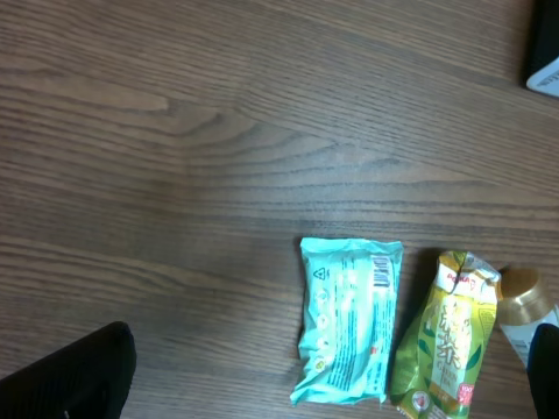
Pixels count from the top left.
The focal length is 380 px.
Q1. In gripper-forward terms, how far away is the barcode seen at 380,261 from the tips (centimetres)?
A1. 17.8 centimetres

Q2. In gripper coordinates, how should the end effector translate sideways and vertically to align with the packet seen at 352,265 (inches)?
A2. right: 0.8 inches, down: 3.6 inches

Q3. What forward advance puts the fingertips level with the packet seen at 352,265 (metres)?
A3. 0.170 metres

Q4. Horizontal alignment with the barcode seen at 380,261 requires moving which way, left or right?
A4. right

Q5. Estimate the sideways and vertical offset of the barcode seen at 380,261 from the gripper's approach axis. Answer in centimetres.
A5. right: 4.2 centimetres, down: 9.3 centimetres

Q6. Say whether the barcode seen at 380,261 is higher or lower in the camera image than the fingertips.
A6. higher

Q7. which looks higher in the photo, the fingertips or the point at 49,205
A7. the point at 49,205

